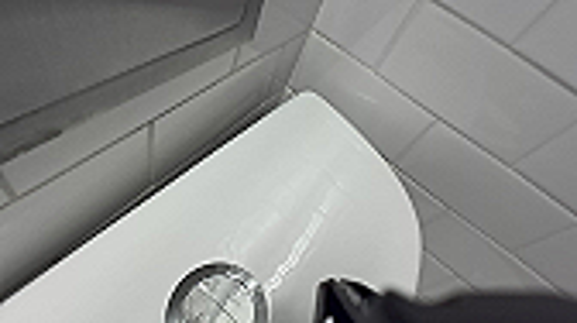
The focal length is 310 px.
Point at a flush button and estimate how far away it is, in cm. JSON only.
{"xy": [218, 300], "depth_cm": 19.8}
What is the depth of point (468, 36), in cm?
26.6
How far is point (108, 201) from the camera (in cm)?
22.1
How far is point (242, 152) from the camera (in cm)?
27.9
